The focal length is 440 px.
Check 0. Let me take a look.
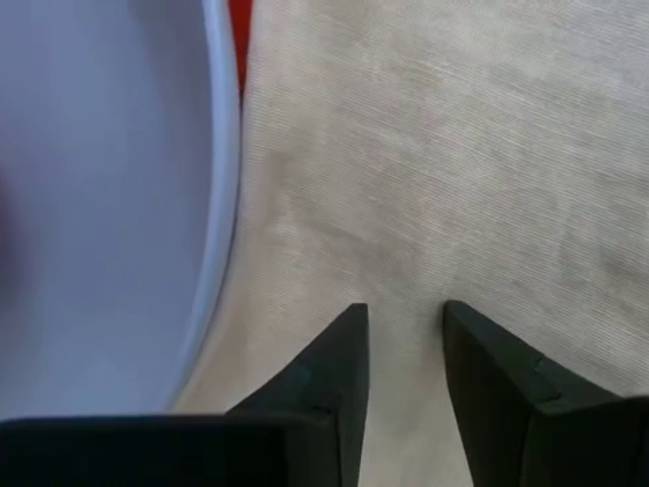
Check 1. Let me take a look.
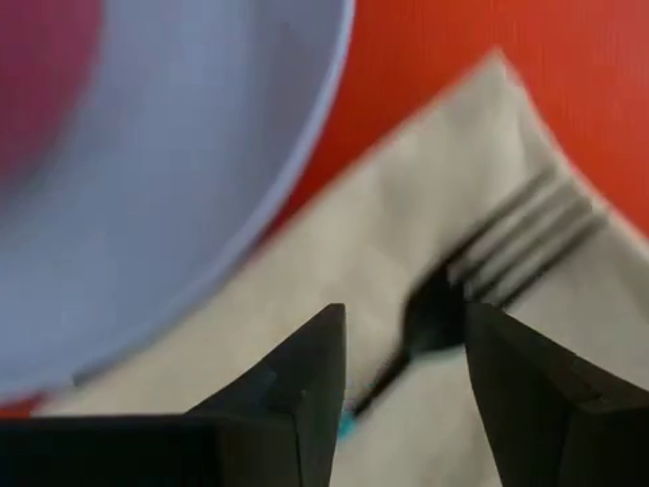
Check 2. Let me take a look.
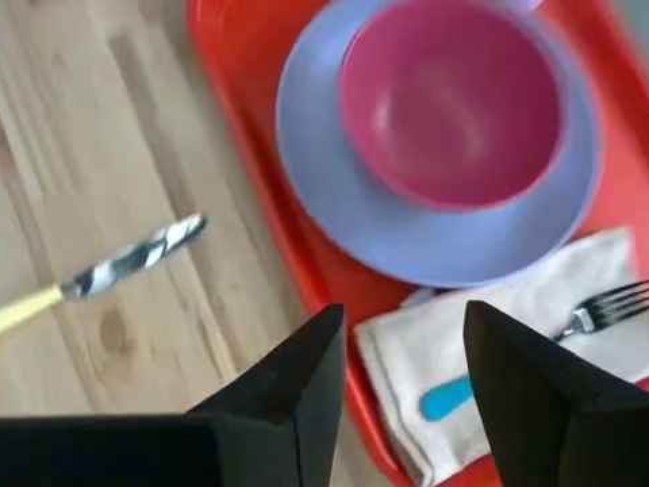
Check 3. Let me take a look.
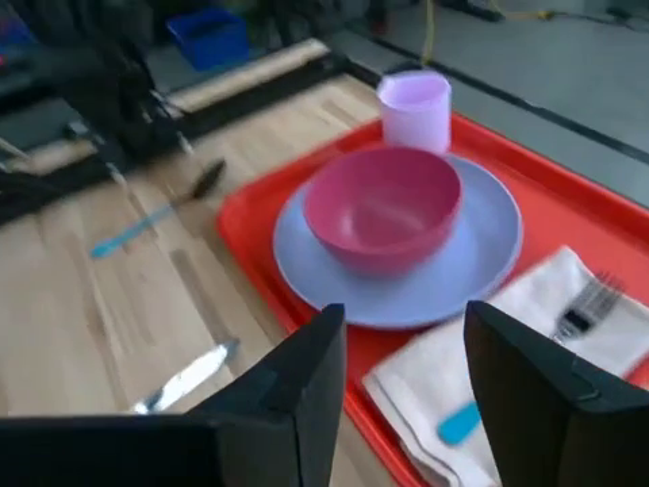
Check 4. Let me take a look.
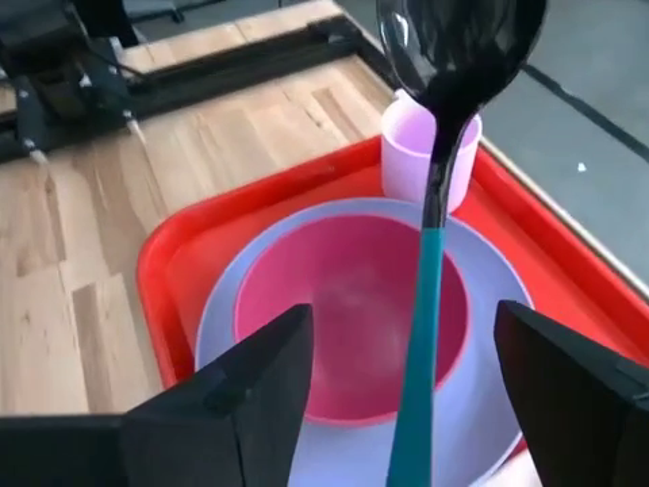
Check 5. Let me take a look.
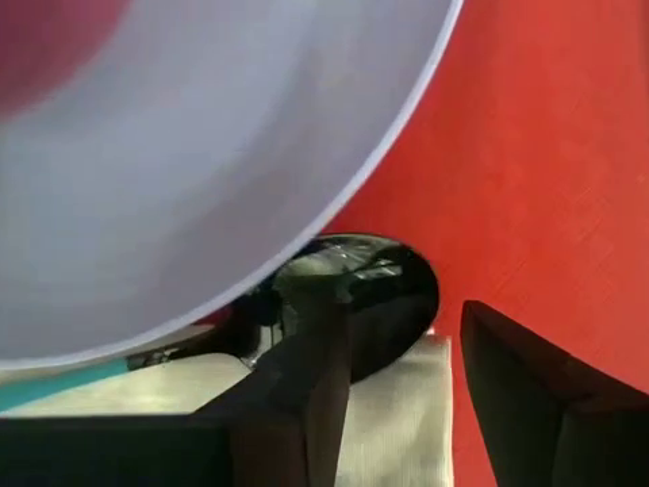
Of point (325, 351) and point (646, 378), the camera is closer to point (325, 351).
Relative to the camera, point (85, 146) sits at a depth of 148 mm.
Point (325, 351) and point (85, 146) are 117 mm apart.
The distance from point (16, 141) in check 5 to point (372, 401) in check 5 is 142 mm.
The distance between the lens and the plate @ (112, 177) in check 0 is 138 mm.
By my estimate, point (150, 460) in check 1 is 37 mm from the camera.
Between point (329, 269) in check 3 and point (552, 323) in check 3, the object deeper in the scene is point (329, 269) in check 3.
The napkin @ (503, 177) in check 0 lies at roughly 102 mm from the camera.
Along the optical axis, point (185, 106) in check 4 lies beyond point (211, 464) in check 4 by 521 mm.
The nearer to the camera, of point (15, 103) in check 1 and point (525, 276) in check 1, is point (525, 276) in check 1.
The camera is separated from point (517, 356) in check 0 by 71 mm.
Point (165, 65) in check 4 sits 631 mm from the camera.
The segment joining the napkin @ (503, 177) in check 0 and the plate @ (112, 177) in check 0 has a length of 112 mm.
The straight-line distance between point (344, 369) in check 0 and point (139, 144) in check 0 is 98 mm.
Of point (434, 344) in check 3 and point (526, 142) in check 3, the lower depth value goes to point (434, 344) in check 3.
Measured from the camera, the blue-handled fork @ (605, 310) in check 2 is 331 mm away.
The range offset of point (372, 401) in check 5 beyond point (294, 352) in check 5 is 47 mm.
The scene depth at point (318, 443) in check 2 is 72 mm.
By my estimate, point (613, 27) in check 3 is 2577 mm from the camera.
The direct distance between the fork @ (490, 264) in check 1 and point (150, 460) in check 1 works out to 123 mm.
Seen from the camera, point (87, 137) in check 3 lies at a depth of 782 mm.
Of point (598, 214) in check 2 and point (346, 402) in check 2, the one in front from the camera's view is point (346, 402) in check 2.
